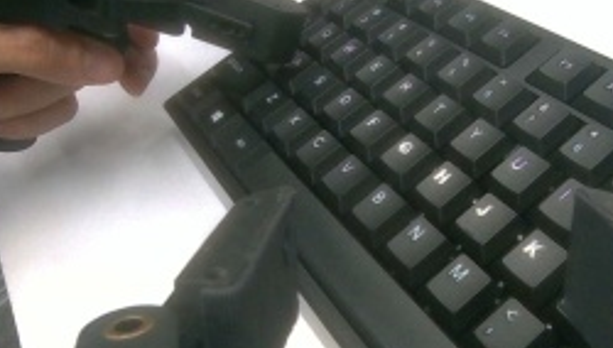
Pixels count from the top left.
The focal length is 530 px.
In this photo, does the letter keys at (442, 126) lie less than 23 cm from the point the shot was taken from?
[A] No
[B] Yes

B

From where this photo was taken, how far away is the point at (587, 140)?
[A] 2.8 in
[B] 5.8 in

B

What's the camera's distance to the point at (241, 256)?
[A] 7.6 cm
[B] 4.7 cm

A

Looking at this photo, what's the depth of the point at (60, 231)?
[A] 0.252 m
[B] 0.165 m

A

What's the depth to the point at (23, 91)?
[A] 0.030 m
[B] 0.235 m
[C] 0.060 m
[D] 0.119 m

B

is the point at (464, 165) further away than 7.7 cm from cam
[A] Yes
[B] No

A

